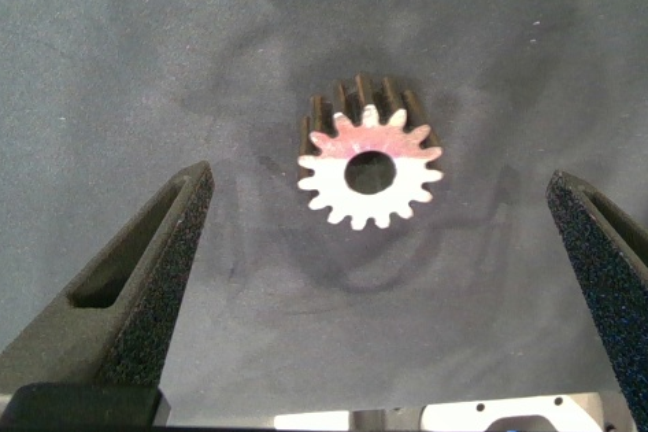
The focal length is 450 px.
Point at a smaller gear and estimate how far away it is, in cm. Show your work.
Location: (369, 140)
Opposite edges: (301, 187), (426, 125)
Apparent span = sqrt((426 - 301)**2 + (187 - 125)**2) = 140 px
Physical span ~ 3.9 cm
Distance = focal length * physical span / apparent span = 450 * 3.9 / 140 = 12.5 cm
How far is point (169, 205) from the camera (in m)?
0.10
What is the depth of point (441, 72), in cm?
13.5
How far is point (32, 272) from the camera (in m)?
0.17
